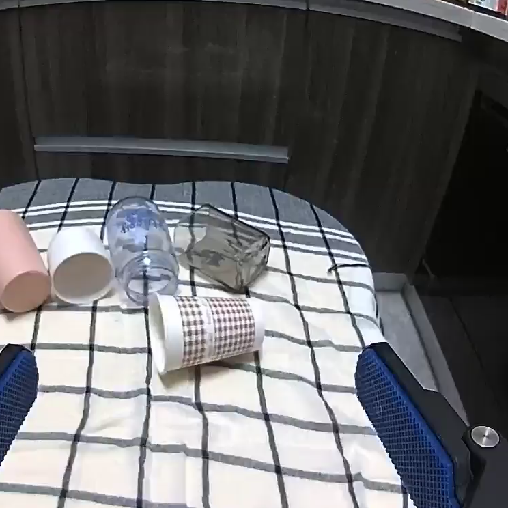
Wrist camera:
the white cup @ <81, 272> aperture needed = 6.5cm.
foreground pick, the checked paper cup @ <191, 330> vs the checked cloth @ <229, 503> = The checked cloth.
